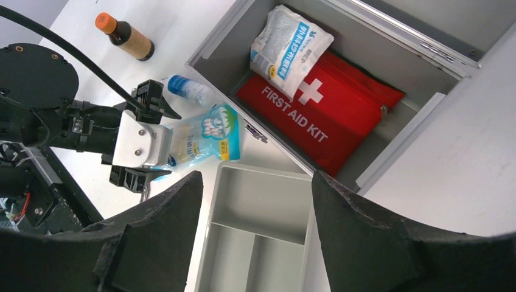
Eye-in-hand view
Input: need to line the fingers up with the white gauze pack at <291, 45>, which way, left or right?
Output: right
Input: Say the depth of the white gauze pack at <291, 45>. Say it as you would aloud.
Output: thirty-four centimetres
